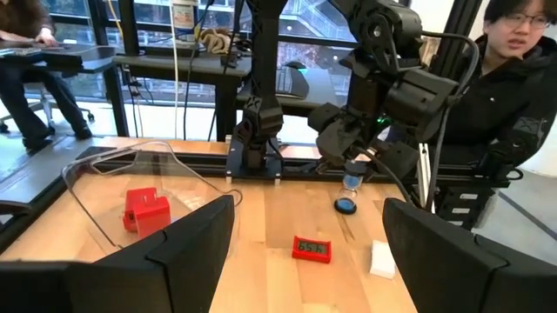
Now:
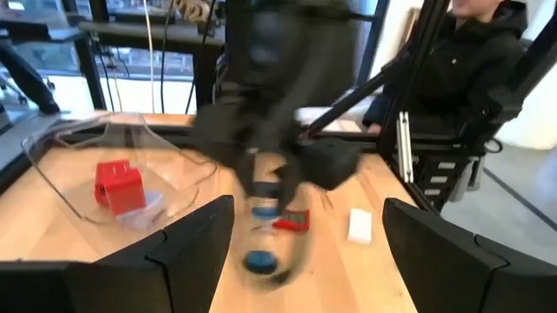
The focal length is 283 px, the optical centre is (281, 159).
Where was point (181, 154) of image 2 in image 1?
[204, 182]
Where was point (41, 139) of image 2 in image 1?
[76, 166]
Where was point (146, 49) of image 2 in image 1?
[173, 79]
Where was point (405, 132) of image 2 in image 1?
[425, 163]
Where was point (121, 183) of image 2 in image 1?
[150, 211]
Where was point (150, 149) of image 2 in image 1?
[175, 177]
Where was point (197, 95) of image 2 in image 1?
[218, 124]
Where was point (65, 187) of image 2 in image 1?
[96, 212]
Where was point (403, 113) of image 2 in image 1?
[422, 144]
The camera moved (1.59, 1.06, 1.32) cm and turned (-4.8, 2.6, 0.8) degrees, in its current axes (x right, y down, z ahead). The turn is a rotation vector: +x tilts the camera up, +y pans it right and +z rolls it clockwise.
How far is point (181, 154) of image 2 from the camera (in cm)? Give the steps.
Match in image 1: (204, 182)
Lens distortion: small
Without the rotation = (204, 182) rotated by (4.8, -2.6, -0.8) degrees = (190, 160)
Disparity in x = 190 - 181 = 9 px, too small to triangulate
Depth ≈ 59.5 cm
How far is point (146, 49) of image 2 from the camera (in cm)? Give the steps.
Match in image 1: (173, 79)
Lens distortion: small
Without the rotation = (173, 79) rotated by (4.8, -2.6, -0.8) degrees = (153, 53)
Disparity in x = 153 - 146 = 7 px, too small to triangulate
Depth ≈ 91.1 cm
